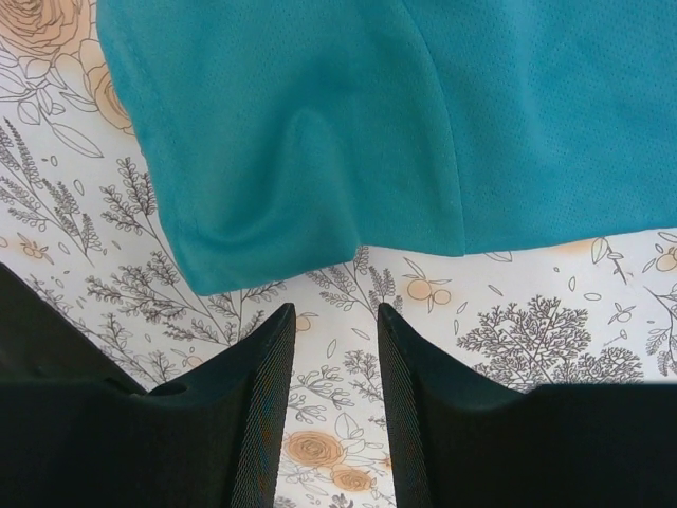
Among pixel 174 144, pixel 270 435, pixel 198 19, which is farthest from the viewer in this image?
pixel 174 144

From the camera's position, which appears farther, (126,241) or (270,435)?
(126,241)

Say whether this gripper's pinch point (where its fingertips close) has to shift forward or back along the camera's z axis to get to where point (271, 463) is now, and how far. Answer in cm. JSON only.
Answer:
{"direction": "back", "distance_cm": 5.2}

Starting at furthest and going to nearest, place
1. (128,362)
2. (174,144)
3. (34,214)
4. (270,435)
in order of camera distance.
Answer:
(128,362)
(34,214)
(174,144)
(270,435)

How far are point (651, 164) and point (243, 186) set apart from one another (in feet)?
0.477

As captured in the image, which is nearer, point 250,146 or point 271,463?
point 271,463

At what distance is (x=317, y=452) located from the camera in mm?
266

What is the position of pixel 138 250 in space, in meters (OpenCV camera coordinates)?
(-0.092, -0.004, 0.190)

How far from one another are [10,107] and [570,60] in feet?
0.661

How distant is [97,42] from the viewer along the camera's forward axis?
14.2 centimetres

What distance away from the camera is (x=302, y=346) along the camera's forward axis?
0.701ft

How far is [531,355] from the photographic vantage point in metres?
0.203

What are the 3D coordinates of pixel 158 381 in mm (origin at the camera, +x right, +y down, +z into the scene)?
(-106, 72, 241)

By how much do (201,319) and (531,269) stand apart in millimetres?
157

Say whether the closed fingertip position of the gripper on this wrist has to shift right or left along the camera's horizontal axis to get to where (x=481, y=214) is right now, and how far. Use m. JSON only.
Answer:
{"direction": "right", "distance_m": 0.056}

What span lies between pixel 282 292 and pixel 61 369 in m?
0.155

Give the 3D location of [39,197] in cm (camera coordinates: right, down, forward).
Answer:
(-13.0, -2.7, 17.9)

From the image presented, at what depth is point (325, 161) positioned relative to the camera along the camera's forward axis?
150 mm

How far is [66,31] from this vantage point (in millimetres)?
141

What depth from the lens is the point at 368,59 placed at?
13.3 centimetres

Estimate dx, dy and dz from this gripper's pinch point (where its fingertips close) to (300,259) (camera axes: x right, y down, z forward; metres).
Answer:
(-0.013, -0.019, 0.007)

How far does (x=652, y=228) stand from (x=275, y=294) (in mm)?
158

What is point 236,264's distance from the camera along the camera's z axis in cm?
15.7

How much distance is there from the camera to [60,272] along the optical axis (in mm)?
201

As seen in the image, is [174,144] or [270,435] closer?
[270,435]

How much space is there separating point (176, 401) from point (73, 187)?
15.0cm

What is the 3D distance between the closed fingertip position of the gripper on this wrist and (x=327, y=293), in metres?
0.044
